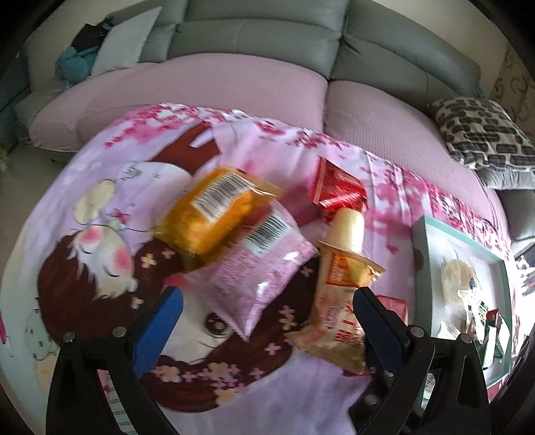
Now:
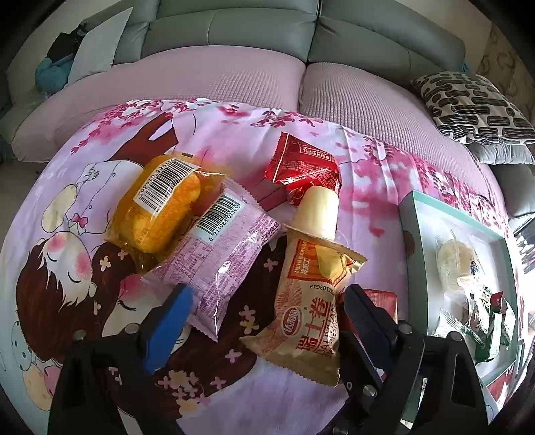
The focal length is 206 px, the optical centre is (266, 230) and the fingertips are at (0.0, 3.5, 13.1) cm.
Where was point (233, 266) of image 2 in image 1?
[275, 279]
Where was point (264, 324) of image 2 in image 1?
[301, 321]
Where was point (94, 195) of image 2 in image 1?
[137, 193]
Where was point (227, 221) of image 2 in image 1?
[275, 239]
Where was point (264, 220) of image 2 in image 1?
[304, 244]
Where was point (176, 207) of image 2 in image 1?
[229, 217]
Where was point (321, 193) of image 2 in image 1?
[352, 215]
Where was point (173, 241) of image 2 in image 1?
[221, 247]
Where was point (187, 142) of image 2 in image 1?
[229, 153]
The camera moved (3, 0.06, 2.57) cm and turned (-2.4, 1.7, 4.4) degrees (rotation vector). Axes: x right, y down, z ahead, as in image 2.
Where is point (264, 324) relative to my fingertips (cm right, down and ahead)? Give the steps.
Match in image 1: (301, 321)
Lens distortion: too large to triangulate
Depth by eye ≈ 13.4 cm
Right of the camera ≈ -0.1 cm
Down from the camera ≈ 6.6 cm
Offset = (right, down, depth) - fingertips = (-0.1, 6.6, 13.4) - (0.0, 3.5, 13.1) = (-0.1, 3.1, 0.3) cm
Between the fingers? no
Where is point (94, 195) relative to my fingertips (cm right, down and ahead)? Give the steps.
Match in image 1: (137, 193)
Lens distortion: too large to triangulate
Depth by eye ≈ 15.4 cm
Right of the camera ≈ -17.7 cm
Down from the camera ≈ -3.6 cm
Offset = (right, down, depth) - fingertips = (-17.7, -3.6, 15.4) - (0.0, 3.5, 13.1) = (-17.7, -7.1, 2.3) cm
Between the fingers? no
